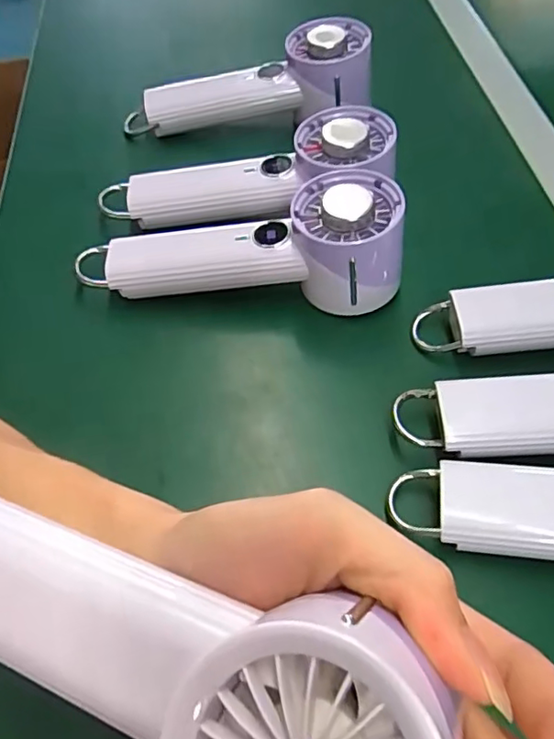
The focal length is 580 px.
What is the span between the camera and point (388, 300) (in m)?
0.356

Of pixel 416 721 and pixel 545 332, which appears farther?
pixel 545 332

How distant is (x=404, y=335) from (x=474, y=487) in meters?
0.116

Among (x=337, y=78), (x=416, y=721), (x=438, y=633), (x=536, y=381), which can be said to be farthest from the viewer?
(x=337, y=78)

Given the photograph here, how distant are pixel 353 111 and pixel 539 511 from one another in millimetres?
272

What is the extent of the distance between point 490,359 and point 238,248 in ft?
0.527

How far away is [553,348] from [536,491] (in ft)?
0.343

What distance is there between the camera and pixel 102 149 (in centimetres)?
46.0

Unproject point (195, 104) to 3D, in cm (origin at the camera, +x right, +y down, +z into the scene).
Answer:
(-6.4, -21.0, 46.2)

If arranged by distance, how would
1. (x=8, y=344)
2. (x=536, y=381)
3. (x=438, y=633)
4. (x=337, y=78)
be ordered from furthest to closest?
(x=337, y=78) → (x=8, y=344) → (x=536, y=381) → (x=438, y=633)

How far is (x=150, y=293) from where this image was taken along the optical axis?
0.361 m

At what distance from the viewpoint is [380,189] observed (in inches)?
13.26

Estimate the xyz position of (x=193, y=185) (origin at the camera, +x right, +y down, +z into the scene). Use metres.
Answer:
(-0.056, -0.123, 0.391)

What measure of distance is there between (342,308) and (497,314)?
8.9 centimetres

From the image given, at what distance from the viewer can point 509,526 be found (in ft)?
0.833

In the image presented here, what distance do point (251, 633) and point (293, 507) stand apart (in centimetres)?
4.5

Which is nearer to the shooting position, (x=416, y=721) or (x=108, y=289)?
(x=416, y=721)

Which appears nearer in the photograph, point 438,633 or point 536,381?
point 438,633

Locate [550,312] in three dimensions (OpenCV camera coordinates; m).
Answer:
(0.154, -0.032, 0.328)

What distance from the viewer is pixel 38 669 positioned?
6.35 inches

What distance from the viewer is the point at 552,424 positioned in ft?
0.929

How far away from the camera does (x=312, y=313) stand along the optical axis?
365mm

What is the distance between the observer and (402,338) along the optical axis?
0.356 m
